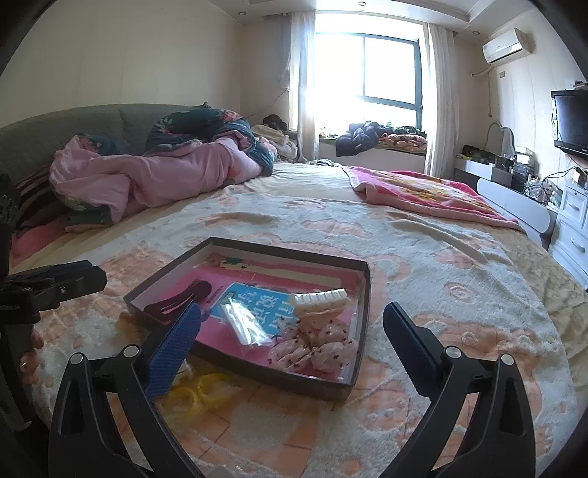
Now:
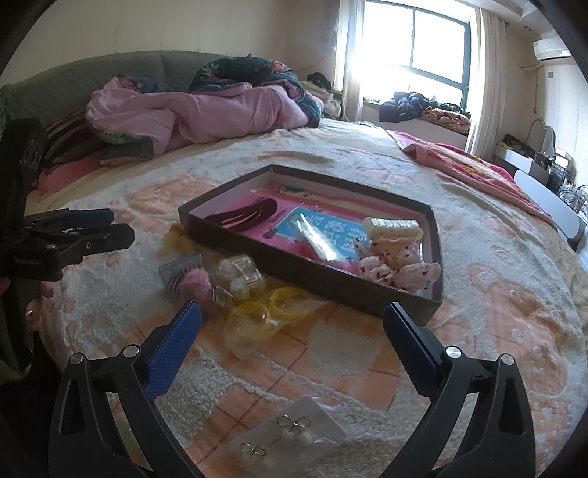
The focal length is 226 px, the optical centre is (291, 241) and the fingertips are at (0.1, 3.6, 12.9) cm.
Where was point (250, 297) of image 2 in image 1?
[182, 383]
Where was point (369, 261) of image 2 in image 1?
[282, 347]
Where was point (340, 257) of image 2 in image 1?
[265, 337]
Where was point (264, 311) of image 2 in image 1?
[192, 396]
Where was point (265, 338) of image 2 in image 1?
[194, 418]
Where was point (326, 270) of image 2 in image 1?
[241, 361]
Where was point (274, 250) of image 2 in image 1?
[197, 343]
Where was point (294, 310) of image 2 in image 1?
[217, 395]
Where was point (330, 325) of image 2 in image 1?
[251, 405]
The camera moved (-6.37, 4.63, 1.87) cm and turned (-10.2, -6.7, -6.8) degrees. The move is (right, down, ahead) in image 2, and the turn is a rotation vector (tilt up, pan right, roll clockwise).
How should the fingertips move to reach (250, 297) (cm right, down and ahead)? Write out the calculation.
Same point in image 1: (182, 383)
Lens distortion: too large to triangulate
Depth ≈ 18.3 cm
Right of the camera ≈ -3.4 cm
Down from the camera ≈ 4.7 cm
From the fingertips = (right, down, depth) − fingertips = (-3.4, 4.7, 18.3) − (0.1, 3.6, 12.9) = (-3.5, 1.1, 5.4) cm
Between the fingers? no
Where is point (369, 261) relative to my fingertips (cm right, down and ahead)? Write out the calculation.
Same point in image 1: (282, 347)
Lens distortion: too large to triangulate
Depth ≈ 19.3 cm
Right of the camera ≈ 7.0 cm
Down from the camera ≈ 1.8 cm
From the fingertips = (right, down, depth) − fingertips = (7.0, 1.8, 19.3) − (0.1, 3.6, 12.9) = (6.9, -1.8, 6.4) cm
Between the fingers? no
